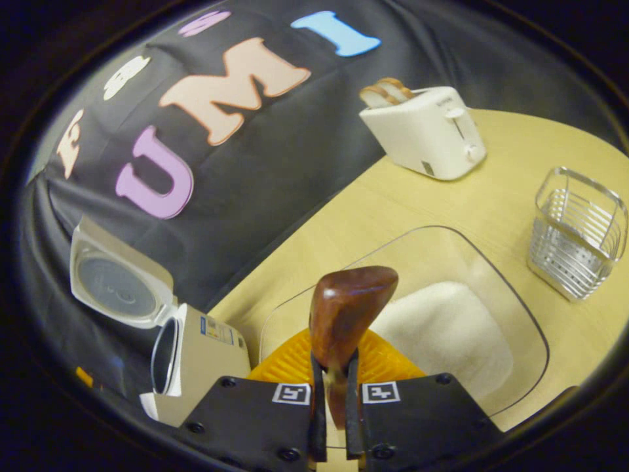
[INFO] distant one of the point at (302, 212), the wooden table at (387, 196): The point at (302, 212).
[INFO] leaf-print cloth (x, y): No leaf-print cloth visible.
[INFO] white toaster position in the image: (426, 131)
